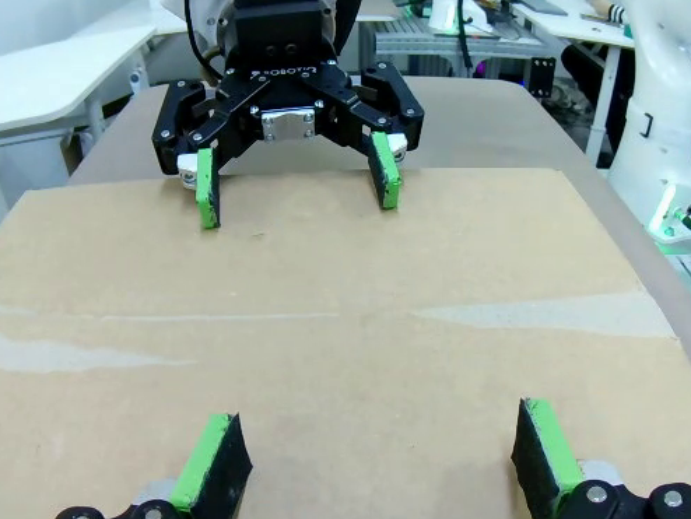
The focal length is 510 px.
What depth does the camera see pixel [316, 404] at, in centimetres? 16.8cm
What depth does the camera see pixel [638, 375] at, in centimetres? 17.0cm
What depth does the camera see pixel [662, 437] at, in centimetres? 14.7cm
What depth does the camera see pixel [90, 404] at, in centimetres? 16.4cm
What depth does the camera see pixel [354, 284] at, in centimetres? 21.6cm
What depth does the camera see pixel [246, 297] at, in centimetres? 21.0cm
